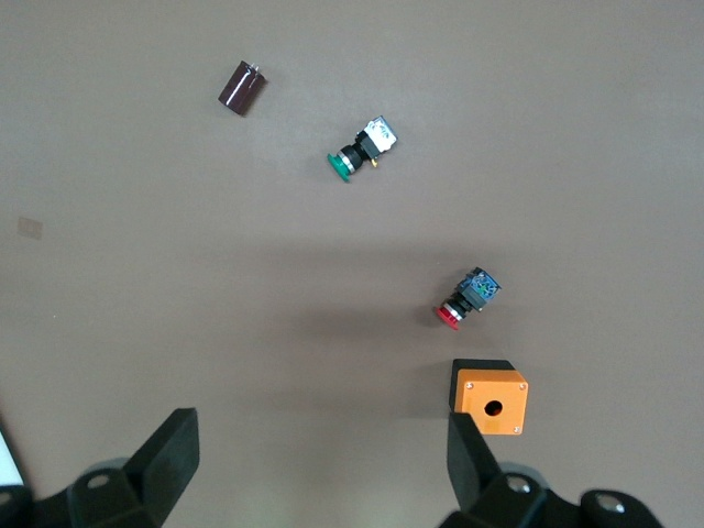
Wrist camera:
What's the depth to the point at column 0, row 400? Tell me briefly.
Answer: 577 mm.
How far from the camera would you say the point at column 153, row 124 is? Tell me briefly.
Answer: 500 mm from the camera.
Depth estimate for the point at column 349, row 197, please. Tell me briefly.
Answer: Roughly 520 mm.
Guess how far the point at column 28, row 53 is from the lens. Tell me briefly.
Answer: Close to 483 mm.
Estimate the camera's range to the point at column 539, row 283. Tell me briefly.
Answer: About 543 mm from the camera.
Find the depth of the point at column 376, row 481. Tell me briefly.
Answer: 606 mm from the camera.
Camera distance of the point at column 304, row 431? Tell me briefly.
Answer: Estimated at 589 mm.
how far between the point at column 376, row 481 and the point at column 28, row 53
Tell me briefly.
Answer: ~696 mm
